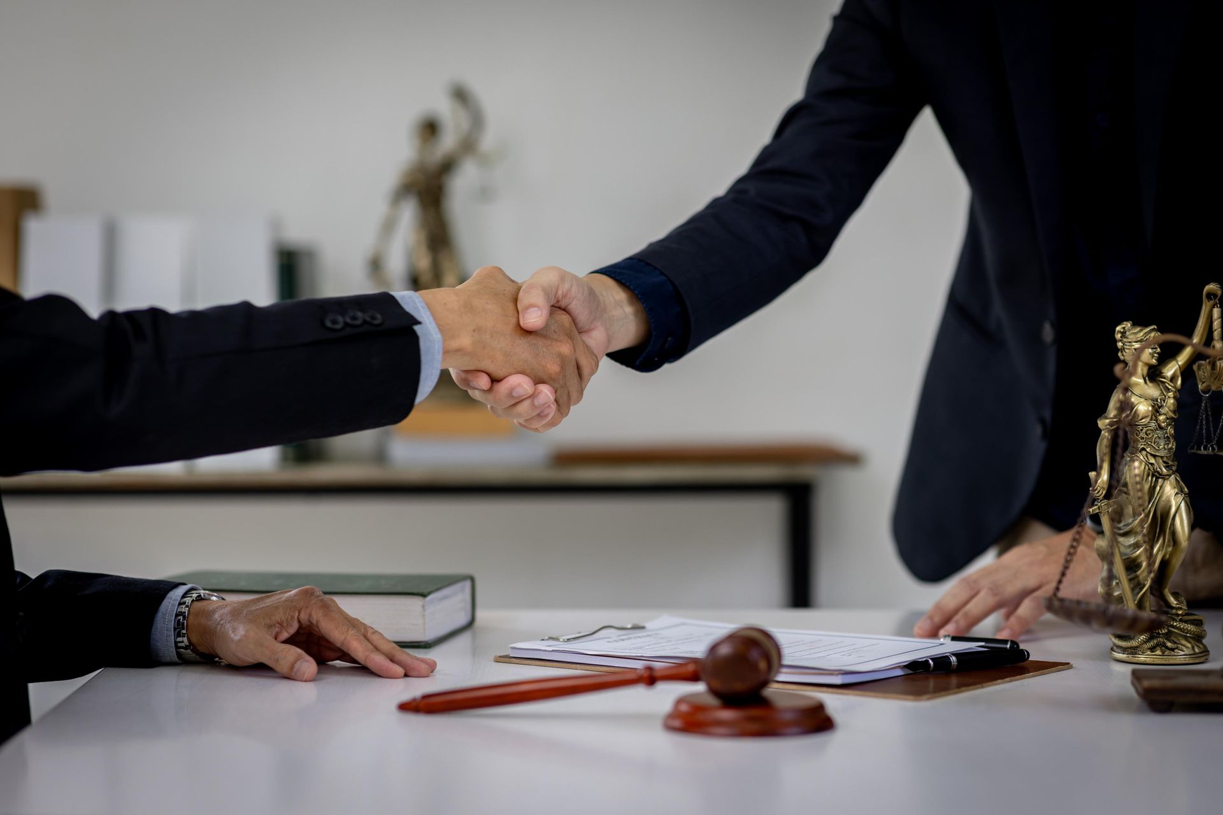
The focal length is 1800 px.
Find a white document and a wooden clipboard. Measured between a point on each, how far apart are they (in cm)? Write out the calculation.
White document: pixel (796, 650), depth ≈ 99.1 cm
Wooden clipboard: pixel (874, 688), depth ≈ 92.3 cm
Difference in the image plane ≈ 3.5 cm
Depth difference = 99.1 - 92.3 = 6.8 cm
Total distance = √(difference in the image plane² + depth difference²) = √(3.5² + 6.8²) = 7.6 cm
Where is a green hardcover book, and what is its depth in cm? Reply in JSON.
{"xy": [369, 598], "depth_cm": 107.6}
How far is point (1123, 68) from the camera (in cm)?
120.8
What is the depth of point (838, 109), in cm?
137.4
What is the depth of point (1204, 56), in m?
1.16
